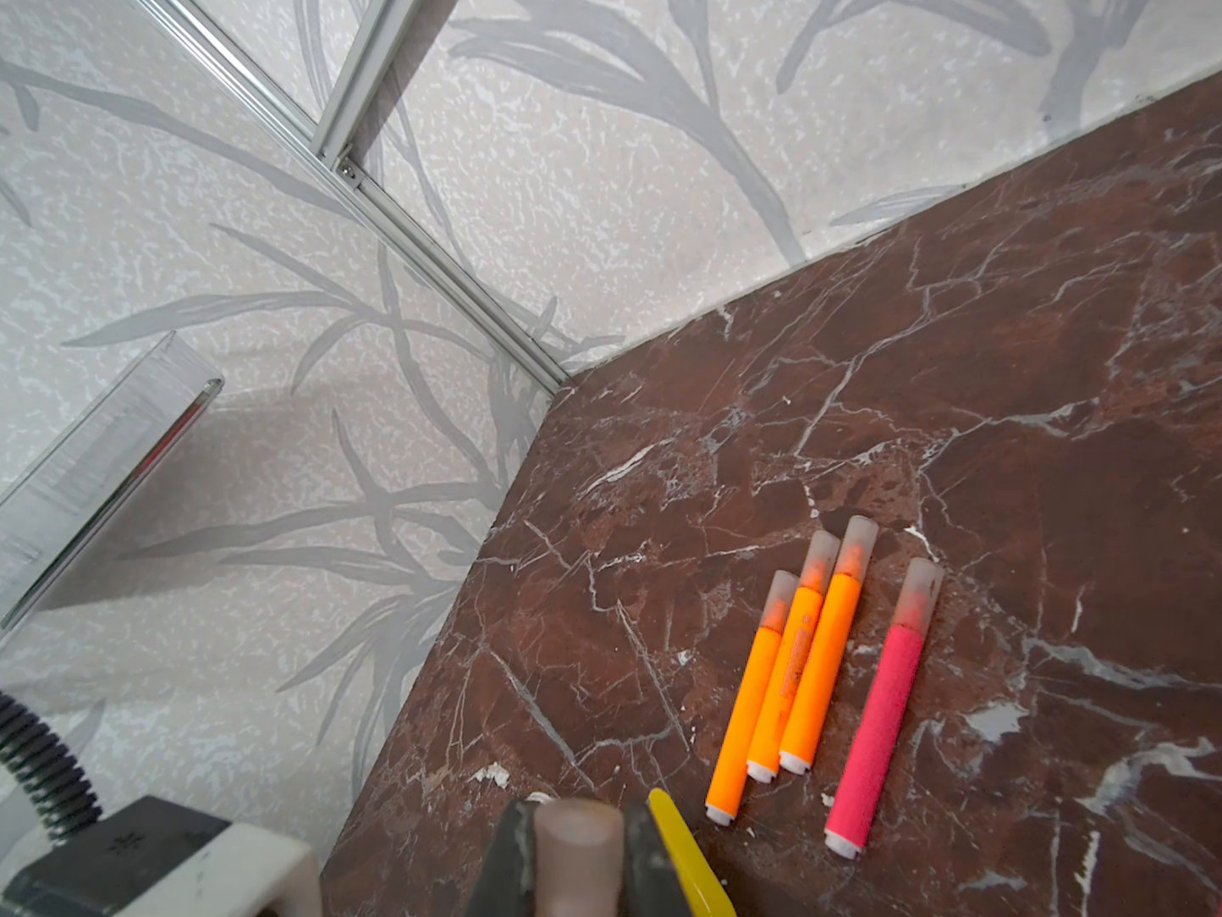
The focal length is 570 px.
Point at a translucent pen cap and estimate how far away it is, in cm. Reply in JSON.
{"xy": [914, 609], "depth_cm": 27.2}
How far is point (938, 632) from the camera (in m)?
0.271
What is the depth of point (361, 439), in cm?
70.0
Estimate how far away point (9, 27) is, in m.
0.539
